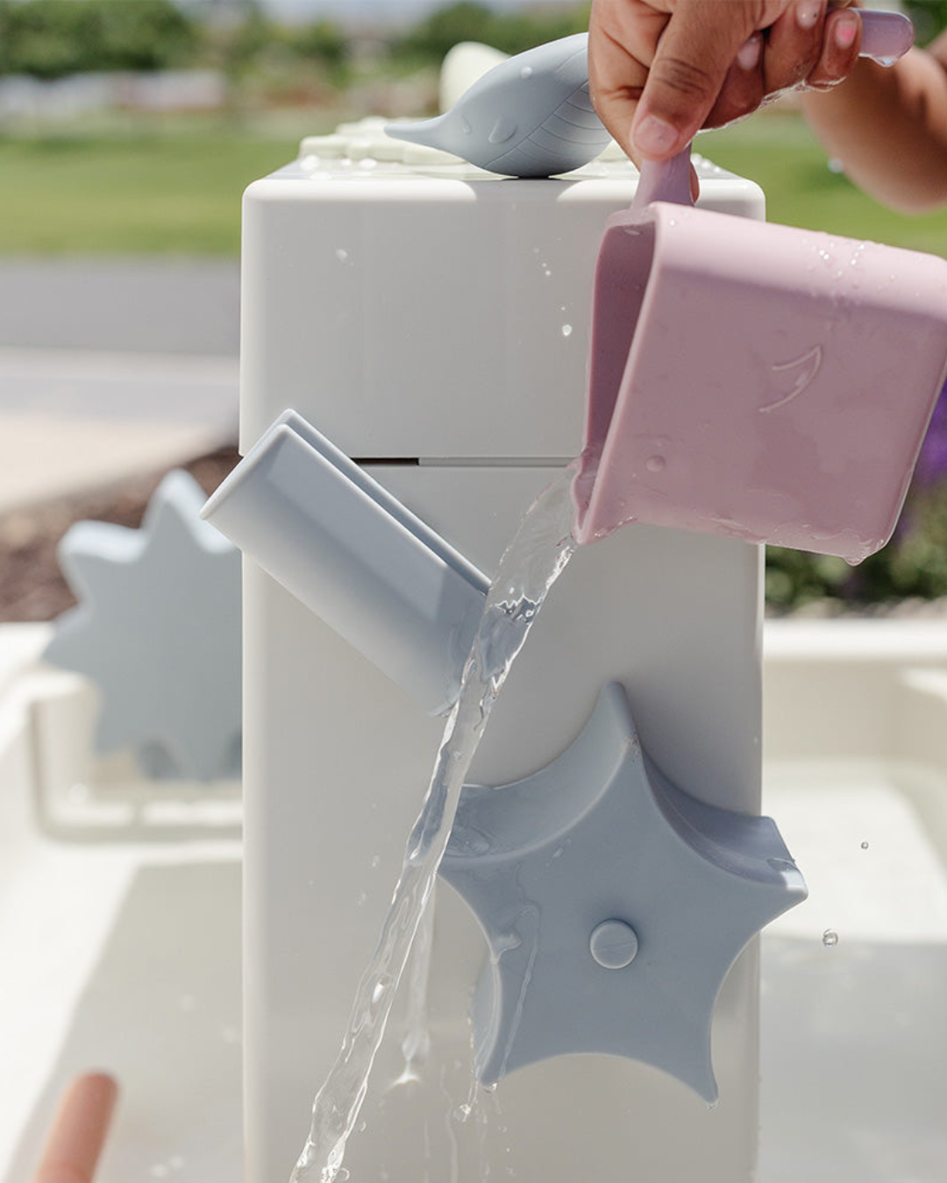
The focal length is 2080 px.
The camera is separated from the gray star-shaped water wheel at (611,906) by 20.9 in.
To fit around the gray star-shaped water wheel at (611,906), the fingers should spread 3.6 in.
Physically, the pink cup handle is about 3.2 in in length.
